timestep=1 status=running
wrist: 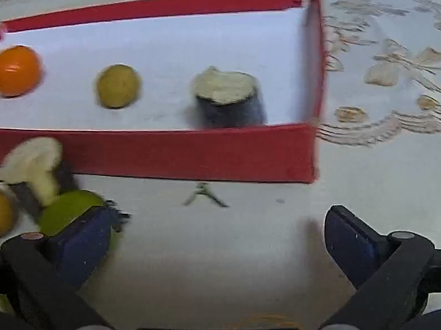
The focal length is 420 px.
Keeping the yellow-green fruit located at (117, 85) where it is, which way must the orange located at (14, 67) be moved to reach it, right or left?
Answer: Right.
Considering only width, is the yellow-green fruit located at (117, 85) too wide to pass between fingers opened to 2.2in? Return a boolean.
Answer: False
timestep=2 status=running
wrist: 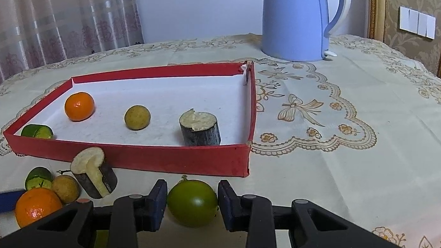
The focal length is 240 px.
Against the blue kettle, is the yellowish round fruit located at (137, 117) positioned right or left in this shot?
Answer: Left.
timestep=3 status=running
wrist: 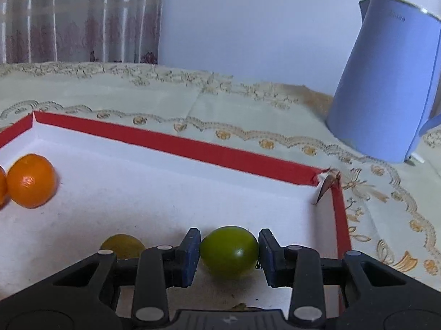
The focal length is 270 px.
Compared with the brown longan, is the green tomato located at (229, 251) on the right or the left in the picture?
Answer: Right.
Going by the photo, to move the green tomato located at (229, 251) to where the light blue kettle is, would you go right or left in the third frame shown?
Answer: Right.
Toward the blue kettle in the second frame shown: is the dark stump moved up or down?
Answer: Up.
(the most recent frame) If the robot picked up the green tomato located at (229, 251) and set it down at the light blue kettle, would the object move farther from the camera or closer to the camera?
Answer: Farther.
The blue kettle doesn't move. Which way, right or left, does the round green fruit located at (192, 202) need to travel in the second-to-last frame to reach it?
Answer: Right.
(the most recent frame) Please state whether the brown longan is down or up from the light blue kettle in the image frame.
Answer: Down.
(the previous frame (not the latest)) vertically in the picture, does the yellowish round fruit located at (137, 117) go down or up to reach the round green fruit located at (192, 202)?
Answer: Down.
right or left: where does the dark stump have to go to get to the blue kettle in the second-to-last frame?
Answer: Right.
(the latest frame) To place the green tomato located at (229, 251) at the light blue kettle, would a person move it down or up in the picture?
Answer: Up.
